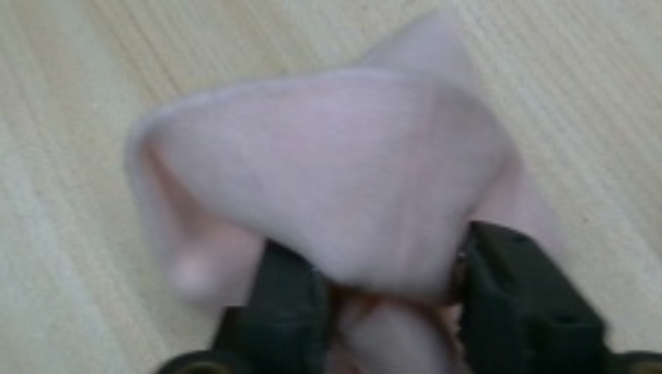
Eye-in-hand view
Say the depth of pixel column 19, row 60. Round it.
14 cm.
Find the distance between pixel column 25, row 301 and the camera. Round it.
12 cm.
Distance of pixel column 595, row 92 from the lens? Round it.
13 cm.
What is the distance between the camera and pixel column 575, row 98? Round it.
13 cm.
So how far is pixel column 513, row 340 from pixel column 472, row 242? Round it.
2 cm.
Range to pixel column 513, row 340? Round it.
7 cm.
